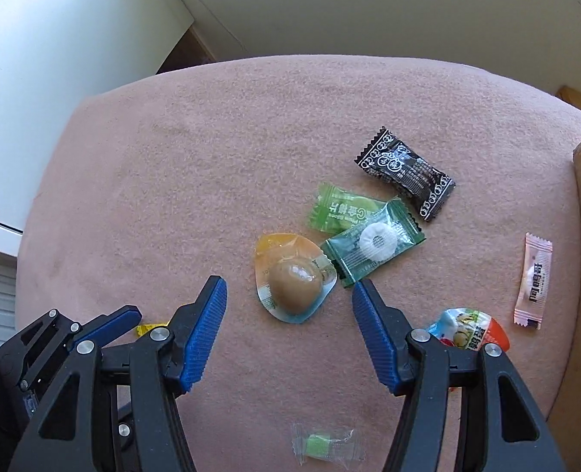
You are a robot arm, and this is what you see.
### How much distance separates the camera from the brown egg pack @ (294, 283)?
(A) 6.2cm
(B) 12.0cm
(B) 12.0cm

### How far off is the spot at pixel (153, 156) from whoever took this picture?
(A) 8.8cm
(B) 18.8cm
(B) 18.8cm

### Assess if the spot at pixel (468, 45) is at a larger distance from the camera than the spot at pixel (216, 18).
(A) No
(B) Yes
(A) No

